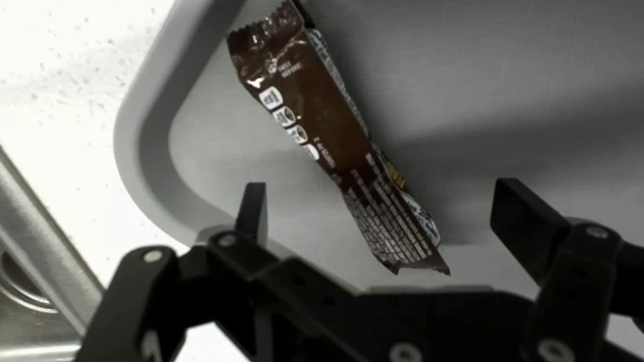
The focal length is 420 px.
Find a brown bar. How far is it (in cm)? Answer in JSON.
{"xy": [326, 119], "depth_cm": 15.5}
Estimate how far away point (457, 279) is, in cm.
23.0
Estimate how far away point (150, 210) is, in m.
0.204
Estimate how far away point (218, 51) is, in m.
0.173
